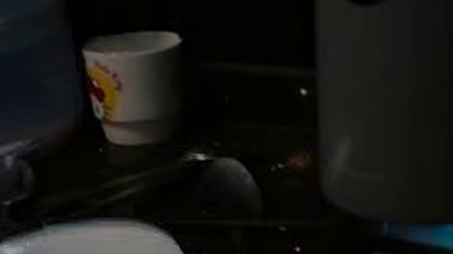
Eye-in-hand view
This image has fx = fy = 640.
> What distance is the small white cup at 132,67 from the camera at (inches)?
approx. 20.8 inches
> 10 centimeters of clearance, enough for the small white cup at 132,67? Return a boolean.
true
